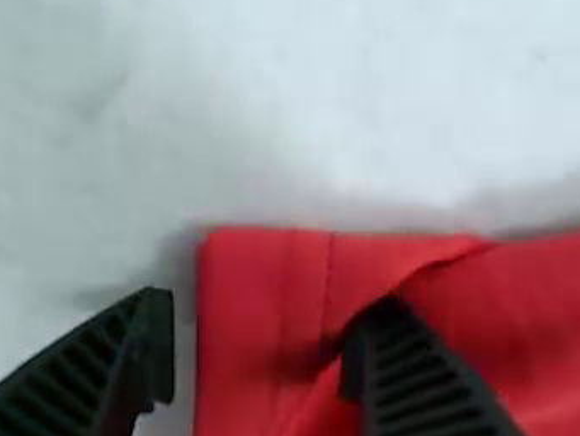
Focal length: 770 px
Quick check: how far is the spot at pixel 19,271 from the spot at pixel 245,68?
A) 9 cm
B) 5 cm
B) 5 cm
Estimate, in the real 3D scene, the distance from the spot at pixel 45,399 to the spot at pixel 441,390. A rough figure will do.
5 cm
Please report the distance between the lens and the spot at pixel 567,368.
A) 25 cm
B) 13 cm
B) 13 cm
